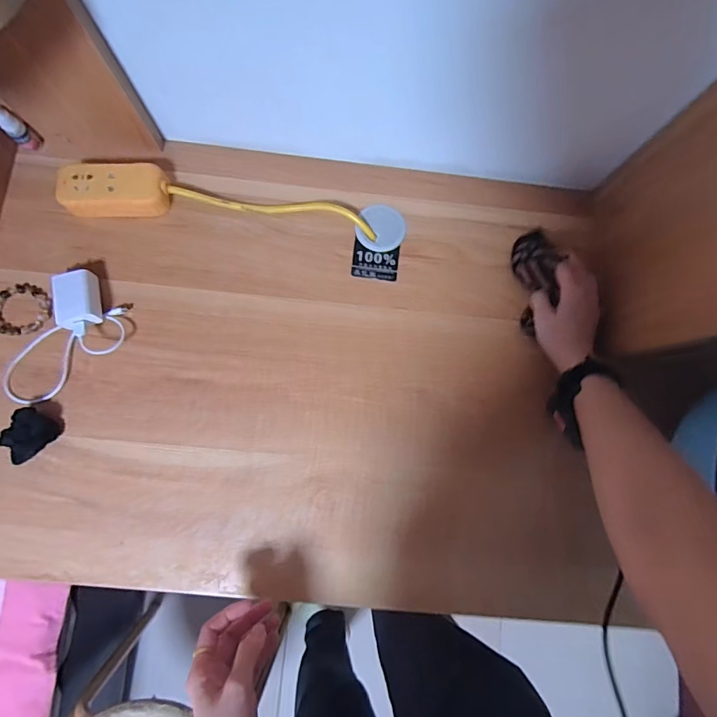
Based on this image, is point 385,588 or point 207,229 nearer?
point 385,588

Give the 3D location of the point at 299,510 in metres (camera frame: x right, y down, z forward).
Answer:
(-0.070, 0.179, 0.493)

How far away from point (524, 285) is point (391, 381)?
8.25 inches

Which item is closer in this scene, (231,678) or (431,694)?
(231,678)

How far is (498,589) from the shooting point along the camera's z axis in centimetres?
46.2

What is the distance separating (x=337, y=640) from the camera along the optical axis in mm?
1010

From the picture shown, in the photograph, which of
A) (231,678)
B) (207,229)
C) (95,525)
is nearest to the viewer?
(231,678)

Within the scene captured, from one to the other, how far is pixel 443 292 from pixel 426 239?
3.05 inches

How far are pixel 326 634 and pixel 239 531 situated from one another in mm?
718

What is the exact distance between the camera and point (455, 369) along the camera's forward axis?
20.62 inches

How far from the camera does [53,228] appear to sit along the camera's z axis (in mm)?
530

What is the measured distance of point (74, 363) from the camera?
19.74 inches

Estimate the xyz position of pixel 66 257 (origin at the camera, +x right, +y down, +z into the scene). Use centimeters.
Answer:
(-36.9, -12.7, 52.8)

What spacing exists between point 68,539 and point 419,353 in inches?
17.85

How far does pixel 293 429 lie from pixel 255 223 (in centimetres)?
26.7

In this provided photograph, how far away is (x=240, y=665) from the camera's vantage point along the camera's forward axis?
14.39 inches

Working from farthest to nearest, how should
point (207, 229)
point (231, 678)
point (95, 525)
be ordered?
point (207, 229) → point (95, 525) → point (231, 678)

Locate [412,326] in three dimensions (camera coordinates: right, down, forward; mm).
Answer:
(68, -40, 529)

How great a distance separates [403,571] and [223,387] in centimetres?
30.3

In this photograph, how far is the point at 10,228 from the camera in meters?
0.521

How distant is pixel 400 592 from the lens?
478 mm

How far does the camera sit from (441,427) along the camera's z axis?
51.4cm
